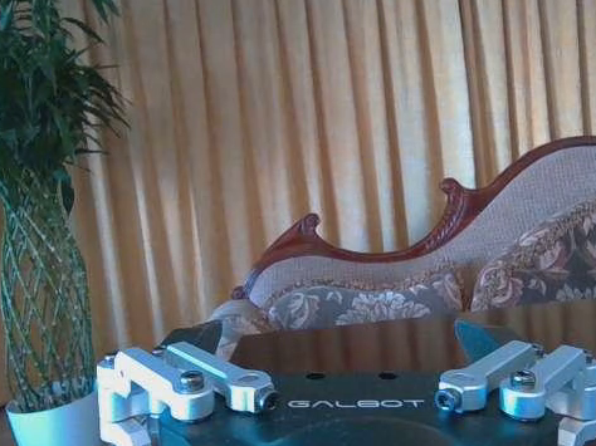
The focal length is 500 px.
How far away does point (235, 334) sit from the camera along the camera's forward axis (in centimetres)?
154.3

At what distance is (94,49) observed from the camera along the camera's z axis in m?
2.431

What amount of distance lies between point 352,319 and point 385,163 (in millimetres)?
1020

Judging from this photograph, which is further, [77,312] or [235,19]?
[235,19]

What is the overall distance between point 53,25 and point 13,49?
0.901 ft

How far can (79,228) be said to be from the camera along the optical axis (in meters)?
2.505

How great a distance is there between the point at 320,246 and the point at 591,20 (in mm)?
1798

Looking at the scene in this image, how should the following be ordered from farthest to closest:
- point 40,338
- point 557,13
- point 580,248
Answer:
1. point 557,13
2. point 40,338
3. point 580,248

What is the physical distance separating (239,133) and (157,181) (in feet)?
1.560

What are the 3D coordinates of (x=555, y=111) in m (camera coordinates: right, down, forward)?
(1.290, -0.562, 2.417)

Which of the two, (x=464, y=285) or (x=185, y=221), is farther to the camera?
(x=185, y=221)

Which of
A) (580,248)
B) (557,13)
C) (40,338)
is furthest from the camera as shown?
(557,13)

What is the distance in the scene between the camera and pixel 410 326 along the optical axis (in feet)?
2.418

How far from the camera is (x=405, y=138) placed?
241.8 centimetres

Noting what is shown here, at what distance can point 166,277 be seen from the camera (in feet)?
8.329

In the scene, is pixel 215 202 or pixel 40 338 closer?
pixel 40 338

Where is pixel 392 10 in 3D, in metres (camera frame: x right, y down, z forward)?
(0.462, -1.035, 2.370)

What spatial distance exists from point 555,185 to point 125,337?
6.927 feet

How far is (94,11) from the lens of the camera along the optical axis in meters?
2.426

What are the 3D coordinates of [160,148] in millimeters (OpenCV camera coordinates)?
(-683, -371, 2481)

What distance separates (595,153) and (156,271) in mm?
2046

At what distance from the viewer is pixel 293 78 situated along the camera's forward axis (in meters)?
2.419

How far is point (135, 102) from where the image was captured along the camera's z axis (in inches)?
96.97
